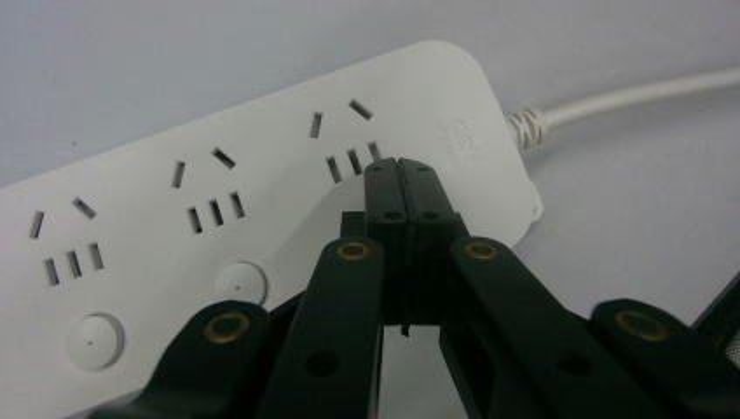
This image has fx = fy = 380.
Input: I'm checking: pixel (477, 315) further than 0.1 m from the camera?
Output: no
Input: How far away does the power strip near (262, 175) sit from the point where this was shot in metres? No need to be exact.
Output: 0.11 m
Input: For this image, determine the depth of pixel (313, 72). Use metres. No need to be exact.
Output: 0.15 m
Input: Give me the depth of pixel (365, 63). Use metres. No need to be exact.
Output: 0.11 m
